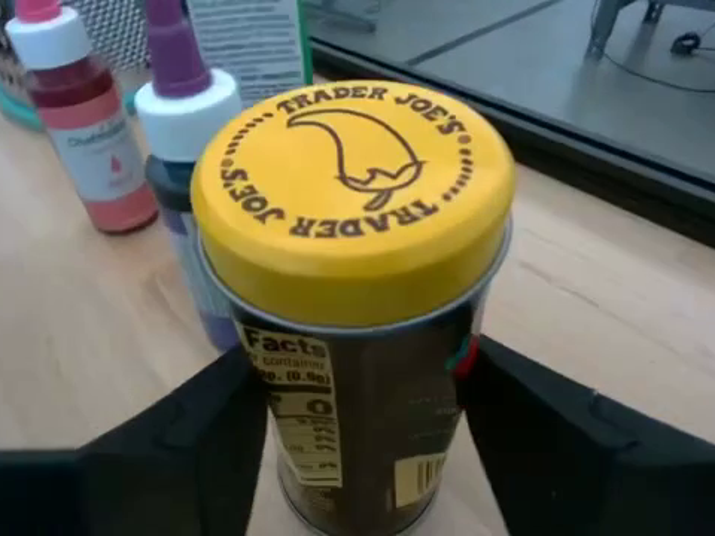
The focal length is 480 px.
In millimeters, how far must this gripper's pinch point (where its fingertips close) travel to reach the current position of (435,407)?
26

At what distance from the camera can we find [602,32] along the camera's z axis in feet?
7.57

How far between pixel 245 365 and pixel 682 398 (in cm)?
14.7

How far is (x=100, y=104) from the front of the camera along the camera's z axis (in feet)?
0.61

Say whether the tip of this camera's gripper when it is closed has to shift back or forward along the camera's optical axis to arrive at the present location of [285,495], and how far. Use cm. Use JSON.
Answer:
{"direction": "forward", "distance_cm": 3.0}

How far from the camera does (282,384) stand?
80 millimetres

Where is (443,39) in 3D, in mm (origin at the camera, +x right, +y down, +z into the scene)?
(431, -1169, 2511)

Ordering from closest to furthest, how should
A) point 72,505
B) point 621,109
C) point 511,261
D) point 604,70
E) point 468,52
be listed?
point 72,505
point 511,261
point 621,109
point 604,70
point 468,52

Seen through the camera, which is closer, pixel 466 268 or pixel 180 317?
pixel 466 268

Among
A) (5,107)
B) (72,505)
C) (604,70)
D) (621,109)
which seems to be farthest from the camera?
(604,70)

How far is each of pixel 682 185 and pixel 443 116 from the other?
18.4 centimetres

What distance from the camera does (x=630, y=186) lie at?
0.741 ft

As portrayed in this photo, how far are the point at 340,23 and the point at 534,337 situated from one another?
2.96 metres

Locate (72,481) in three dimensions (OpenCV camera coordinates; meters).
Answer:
(-0.021, 0.016, 0.033)

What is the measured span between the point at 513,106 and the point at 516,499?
0.23 m

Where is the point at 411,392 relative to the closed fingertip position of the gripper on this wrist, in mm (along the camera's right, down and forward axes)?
(8, 1, -29)

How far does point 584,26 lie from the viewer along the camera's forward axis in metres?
2.58

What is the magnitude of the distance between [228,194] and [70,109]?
159 millimetres

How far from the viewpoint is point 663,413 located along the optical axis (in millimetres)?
157

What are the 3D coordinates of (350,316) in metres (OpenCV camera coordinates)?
(-0.001, 0.006, 0.064)

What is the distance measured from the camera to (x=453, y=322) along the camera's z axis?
0.07 m

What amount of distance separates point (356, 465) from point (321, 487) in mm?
18

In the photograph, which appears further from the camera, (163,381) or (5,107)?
(5,107)

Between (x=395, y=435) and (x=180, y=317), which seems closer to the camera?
(x=395, y=435)

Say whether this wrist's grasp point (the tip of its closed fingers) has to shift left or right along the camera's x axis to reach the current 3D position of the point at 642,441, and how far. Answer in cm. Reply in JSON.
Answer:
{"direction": "right", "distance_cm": 3.5}

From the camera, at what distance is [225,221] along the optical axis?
62 mm

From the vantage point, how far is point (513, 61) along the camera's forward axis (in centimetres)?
231.1
